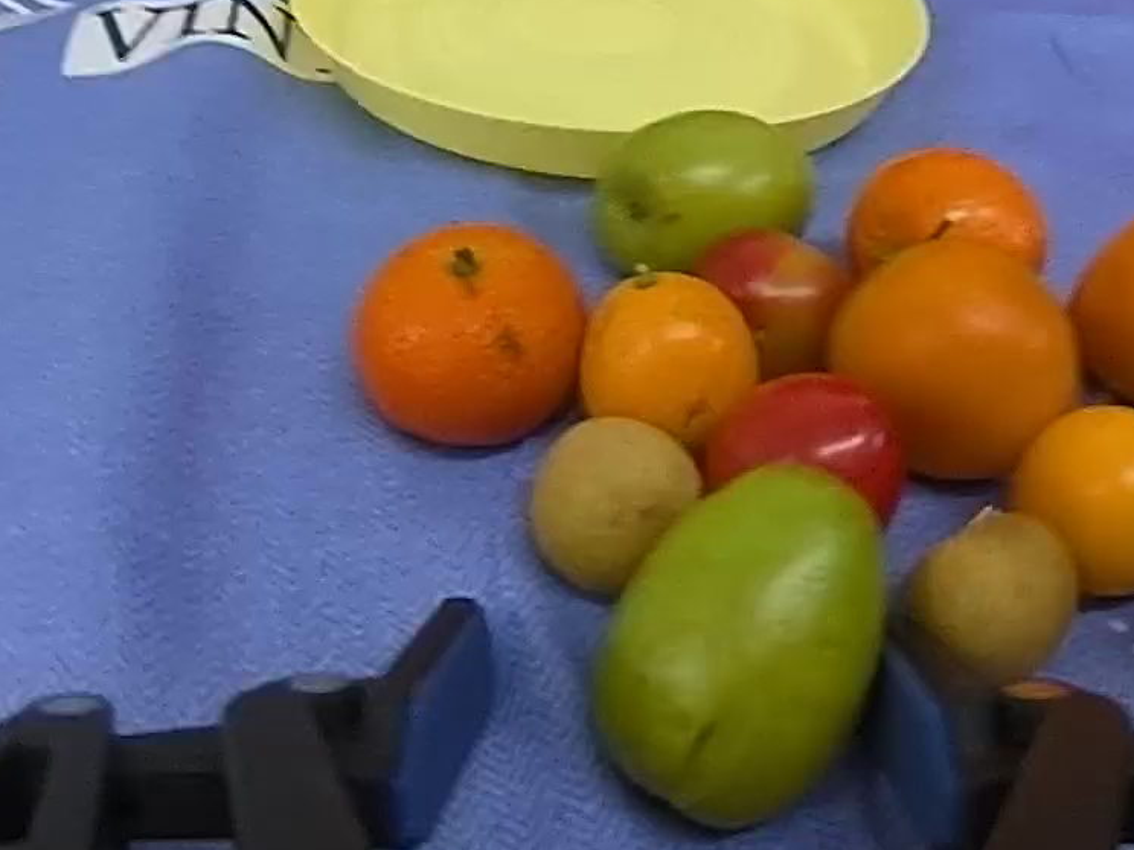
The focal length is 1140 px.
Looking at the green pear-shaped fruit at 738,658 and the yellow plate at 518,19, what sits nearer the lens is the green pear-shaped fruit.
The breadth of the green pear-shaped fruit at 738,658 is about 1.3 in.
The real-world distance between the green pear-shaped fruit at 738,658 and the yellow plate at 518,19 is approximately 9.4 in.
